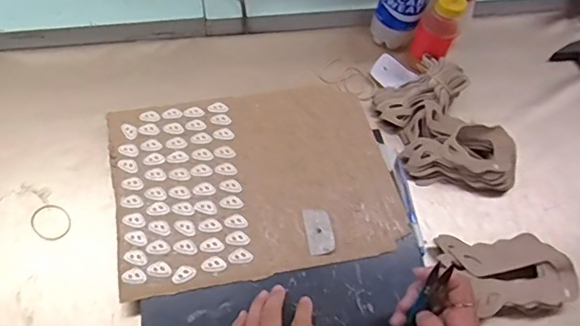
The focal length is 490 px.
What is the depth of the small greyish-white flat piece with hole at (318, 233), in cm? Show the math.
Edge pixels: (314, 209), (323, 255)
True size ≈ 5.3 cm
Apparent size = √((323 − 314)² + (255 − 209)²) = 47 px
Distance from the camera = focal length × true size ÷ apparent size = 490 × 5.3 ÷ 47 = 55.3 cm
